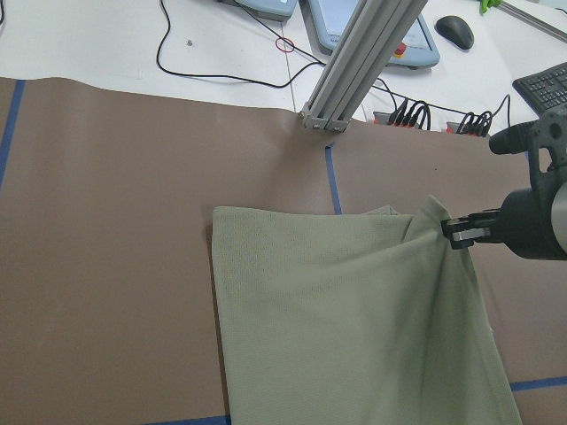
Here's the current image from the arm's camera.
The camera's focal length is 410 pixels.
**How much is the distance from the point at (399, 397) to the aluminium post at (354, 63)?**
39.6 centimetres

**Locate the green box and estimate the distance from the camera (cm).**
I can't see the green box here.

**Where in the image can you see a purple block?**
There isn't a purple block in this view.

